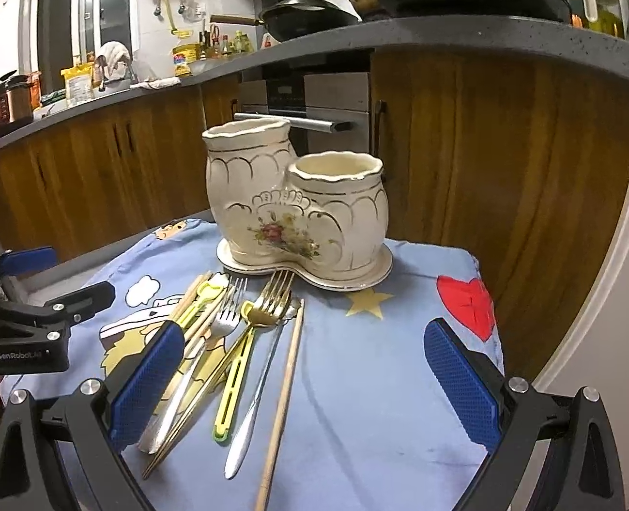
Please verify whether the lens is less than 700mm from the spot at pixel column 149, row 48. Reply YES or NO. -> NO.
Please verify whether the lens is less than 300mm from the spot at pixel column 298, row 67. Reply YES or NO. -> NO.
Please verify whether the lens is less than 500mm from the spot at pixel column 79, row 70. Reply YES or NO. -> NO.
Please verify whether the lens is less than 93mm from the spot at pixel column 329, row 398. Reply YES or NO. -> NO.
